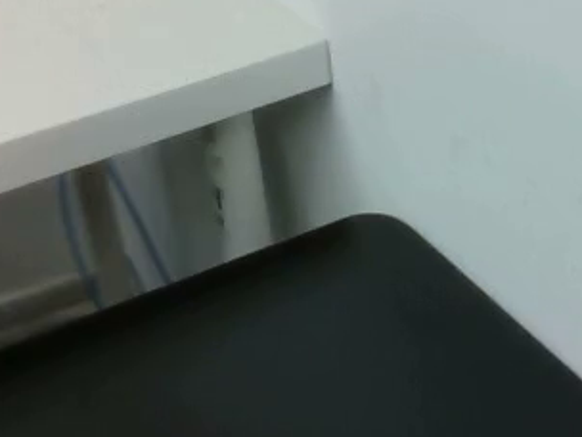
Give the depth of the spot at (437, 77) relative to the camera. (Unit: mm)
About 601 mm
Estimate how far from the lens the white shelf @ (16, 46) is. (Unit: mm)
About 779 mm
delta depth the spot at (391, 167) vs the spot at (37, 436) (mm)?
About 99 mm
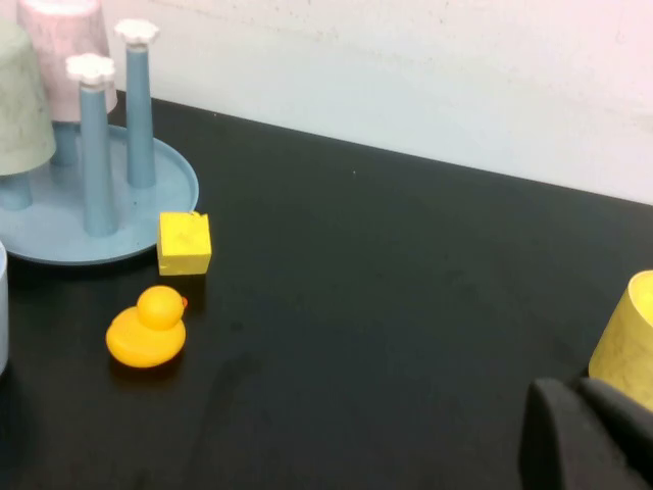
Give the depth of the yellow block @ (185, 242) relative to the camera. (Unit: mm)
About 386 mm
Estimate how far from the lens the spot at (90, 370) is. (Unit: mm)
About 337 mm
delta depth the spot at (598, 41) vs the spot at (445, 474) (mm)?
About 164 mm
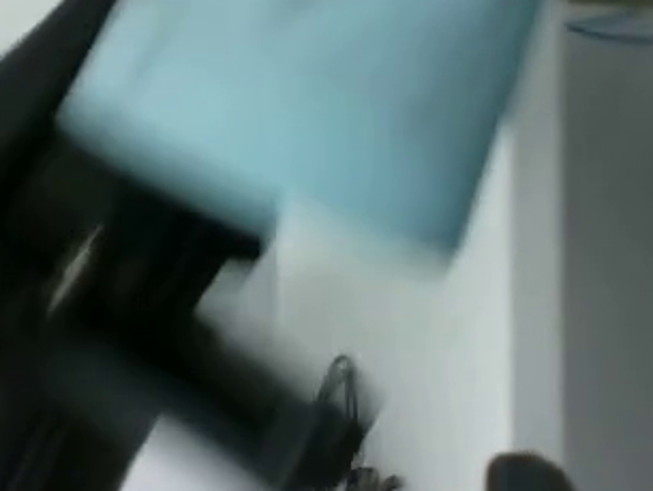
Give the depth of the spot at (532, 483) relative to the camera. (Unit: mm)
About 108 mm
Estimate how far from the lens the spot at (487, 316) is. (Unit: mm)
About 774 mm
